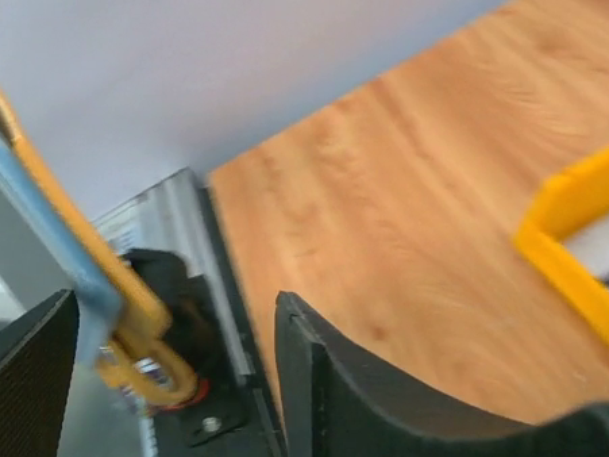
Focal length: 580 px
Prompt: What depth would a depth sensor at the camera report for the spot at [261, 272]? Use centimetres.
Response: 66.6 cm

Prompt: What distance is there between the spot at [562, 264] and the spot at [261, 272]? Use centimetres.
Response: 30.2 cm

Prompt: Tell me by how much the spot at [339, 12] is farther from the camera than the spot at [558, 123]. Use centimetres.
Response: 11.5 cm

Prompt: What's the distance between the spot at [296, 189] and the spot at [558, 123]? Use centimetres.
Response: 28.3 cm

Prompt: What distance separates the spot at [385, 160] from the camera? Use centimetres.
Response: 69.8 cm

